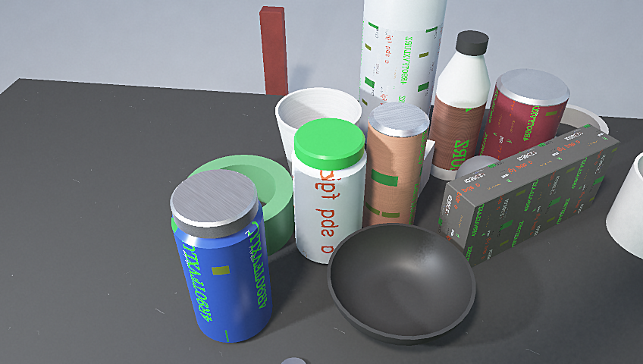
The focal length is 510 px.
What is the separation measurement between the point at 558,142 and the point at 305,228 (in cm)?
25.7

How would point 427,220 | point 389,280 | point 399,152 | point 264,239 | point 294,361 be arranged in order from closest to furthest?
1. point 264,239
2. point 294,361
3. point 399,152
4. point 389,280
5. point 427,220

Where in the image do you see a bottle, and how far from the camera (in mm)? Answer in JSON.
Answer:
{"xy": [459, 105], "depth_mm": 524}

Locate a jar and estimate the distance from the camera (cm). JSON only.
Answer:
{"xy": [327, 185], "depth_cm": 42.2}

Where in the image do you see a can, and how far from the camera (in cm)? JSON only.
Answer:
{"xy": [523, 112], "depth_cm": 52.0}

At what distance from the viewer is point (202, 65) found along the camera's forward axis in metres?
2.773

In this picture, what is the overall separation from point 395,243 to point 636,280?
0.226 m

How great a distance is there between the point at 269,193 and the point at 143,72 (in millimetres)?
2420

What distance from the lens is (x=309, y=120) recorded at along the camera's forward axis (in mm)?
589

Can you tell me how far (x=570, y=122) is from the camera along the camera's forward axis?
67.1 centimetres

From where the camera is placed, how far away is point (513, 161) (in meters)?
0.470

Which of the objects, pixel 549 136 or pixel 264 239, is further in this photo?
pixel 549 136

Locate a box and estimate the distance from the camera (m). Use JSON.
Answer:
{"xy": [525, 193], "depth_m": 0.456}

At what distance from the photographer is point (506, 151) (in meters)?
0.555

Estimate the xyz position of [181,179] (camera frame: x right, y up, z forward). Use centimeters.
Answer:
(-16.1, 0.3, 58.9)

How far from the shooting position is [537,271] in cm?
48.5

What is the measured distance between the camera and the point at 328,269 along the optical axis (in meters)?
0.435

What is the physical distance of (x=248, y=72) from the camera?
2.715 metres

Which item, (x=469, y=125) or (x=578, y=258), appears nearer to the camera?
(x=578, y=258)

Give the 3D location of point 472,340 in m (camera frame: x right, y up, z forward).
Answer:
(0.126, -0.133, 0.428)

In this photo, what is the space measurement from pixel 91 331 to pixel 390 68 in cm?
38.9
